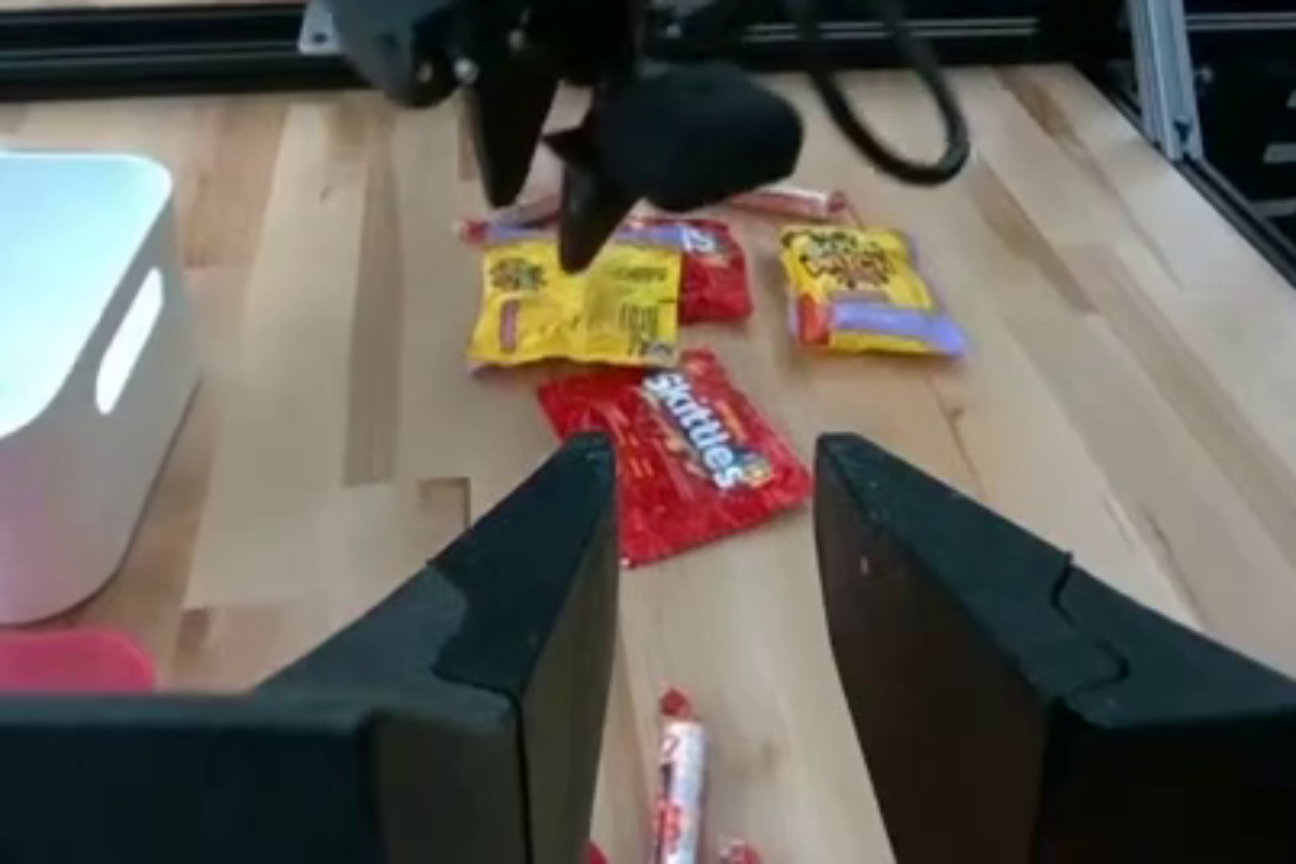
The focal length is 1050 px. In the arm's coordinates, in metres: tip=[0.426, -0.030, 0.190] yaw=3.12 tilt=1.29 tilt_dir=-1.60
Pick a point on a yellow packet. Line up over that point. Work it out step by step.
Yellow packet: pixel (598, 317)
Where the gripper would land: below the picture
Gap right in the picture ≈ -0.016 m
Gap up in the picture ≈ 0.245 m
Picture right, in the arm's axes = (cos(yaw), sin(yaw)) = (cos(3.12), sin(3.12)) = (-1.000, 0.022)
Picture up, in the arm's axes = (-sin(yaw), cos(yaw)) = (-0.022, -1.000)
Move = gap right · picture right + gap up · picture up = -0.016 · (-1.000, 0.022) + 0.245 · (-0.022, -1.000) = (0.011, -0.245) m
New position = tip + move = (0.426, -0.030) + (0.011, -0.245) = (0.437, -0.275) m
Length of the move = √(0.011² + (-0.245)²) = 0.245 m
Lined up already (within 0.02 m)? 0.245 ≥ 0.02, so no
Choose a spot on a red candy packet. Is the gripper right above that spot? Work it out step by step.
Red candy packet: pixel (714, 475)
Where the gripper would land: below the picture
Gap right in the picture ≈ 0.025 m
Gap up in the picture ≈ 0.175 m
Picture right, in the arm's axes = (cos(yaw), sin(yaw)) = (cos(3.12), sin(3.12)) = (-1.000, 0.022)
Picture up, in the arm's axes = (-sin(yaw), cos(yaw)) = (-0.022, -1.000)
Move = gap right · picture right + gap up · picture up = 0.025 · (-1.000, 0.022) + 0.175 · (-0.022, -1.000) = (-0.029, -0.174) m
New position = tip + move = (0.426, -0.030) + (-0.029, -0.174) = (0.397, -0.204) m
Length of the move = √((-0.029)² + (-0.174)²) = 0.176 m
Lined up (within 0.02 m)? 0.176 ≥ 0.02, so no
